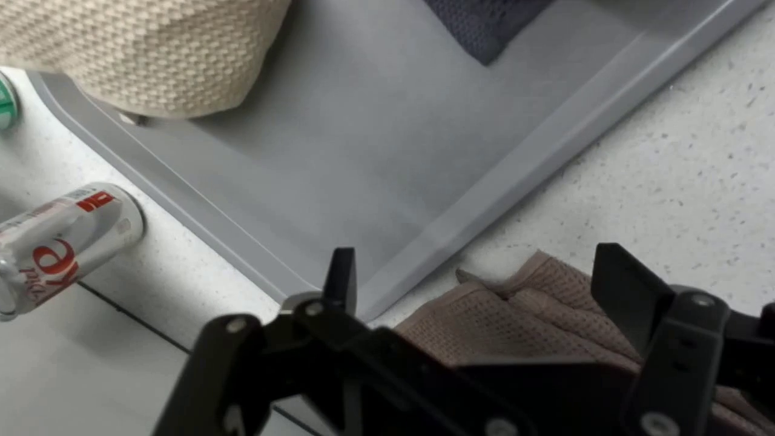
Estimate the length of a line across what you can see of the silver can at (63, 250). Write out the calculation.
Physical size ~ 5.6 cm
Opposite edges: (41, 205), (78, 279)
Size in the image = sqrt((78 - 41)**2 + (279 - 205)**2) = 83 px
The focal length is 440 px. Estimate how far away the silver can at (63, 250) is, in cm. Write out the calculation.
Depth = focal length * physical size / size in the image = 440 * 5.6 / 83 = 29.7 cm
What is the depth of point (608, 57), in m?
0.21
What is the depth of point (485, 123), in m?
0.24
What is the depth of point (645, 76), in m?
0.20
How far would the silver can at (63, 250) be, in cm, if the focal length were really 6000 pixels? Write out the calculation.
Depth = focal length * physical size / size in the image = 6000 * 5.6 / 83 = 404.8 cm
